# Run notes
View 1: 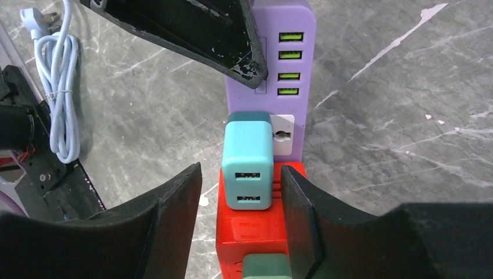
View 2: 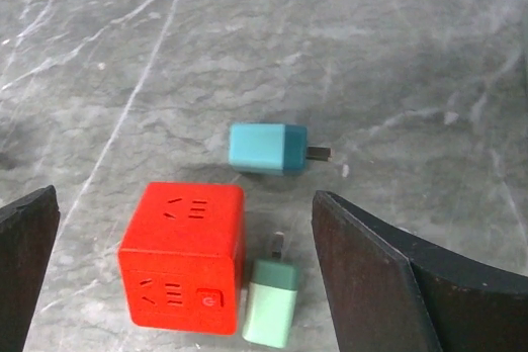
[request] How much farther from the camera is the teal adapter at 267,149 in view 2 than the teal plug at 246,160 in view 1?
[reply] 12.6 centimeters
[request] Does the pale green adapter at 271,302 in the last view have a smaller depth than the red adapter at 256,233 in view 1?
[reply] no
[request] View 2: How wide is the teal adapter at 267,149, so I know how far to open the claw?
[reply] 3.0 centimeters
